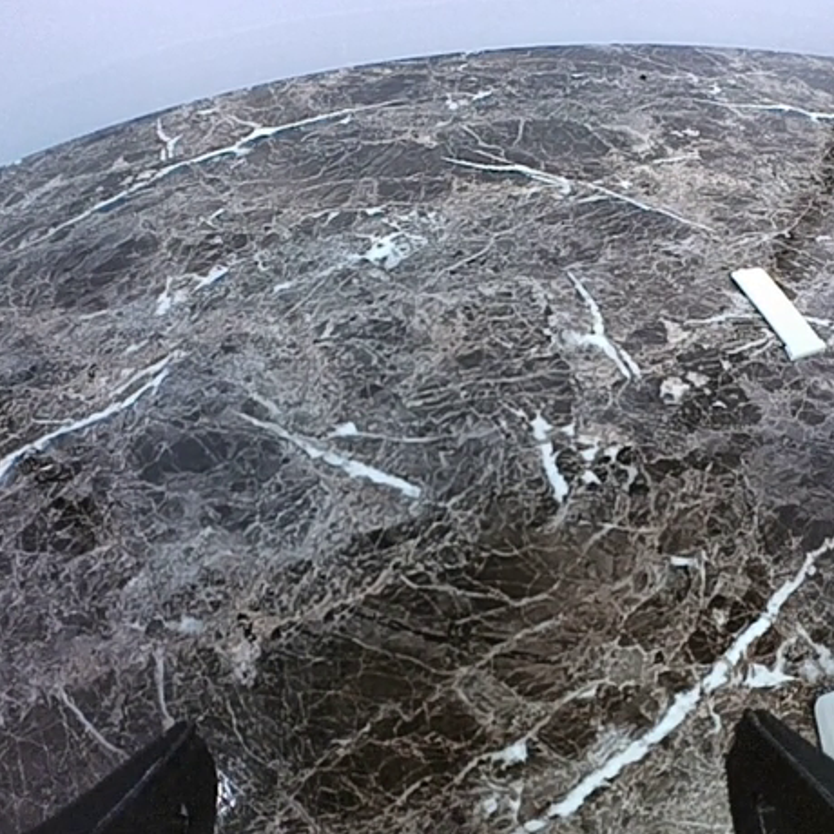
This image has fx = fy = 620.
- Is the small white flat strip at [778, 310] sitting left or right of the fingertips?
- Right, no doubt.
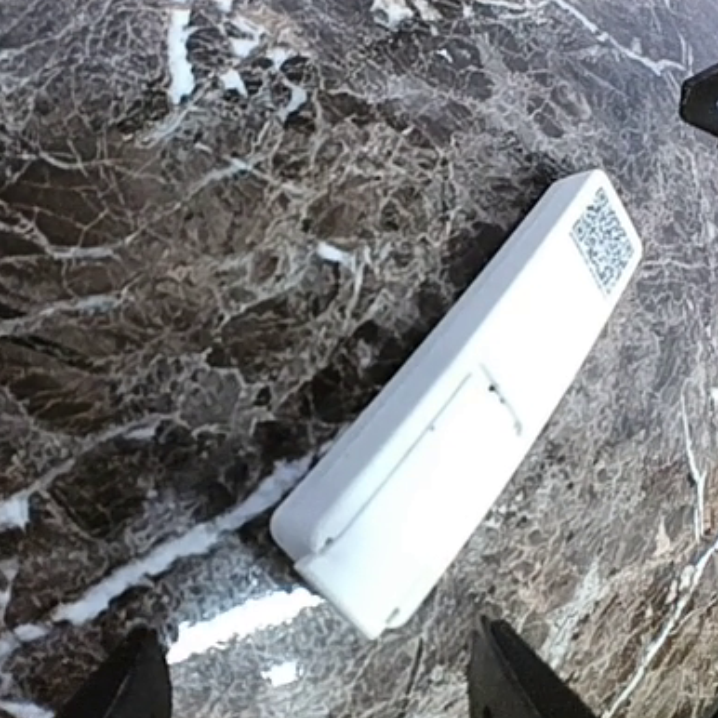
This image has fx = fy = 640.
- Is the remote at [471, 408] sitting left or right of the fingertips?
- Right, no doubt.
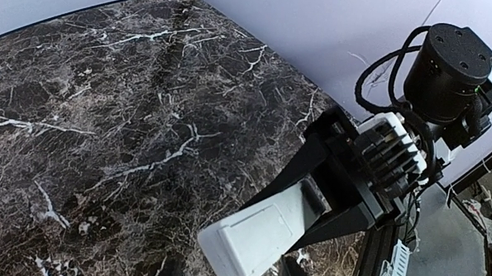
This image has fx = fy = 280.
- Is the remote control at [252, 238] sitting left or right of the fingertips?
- Right, no doubt.
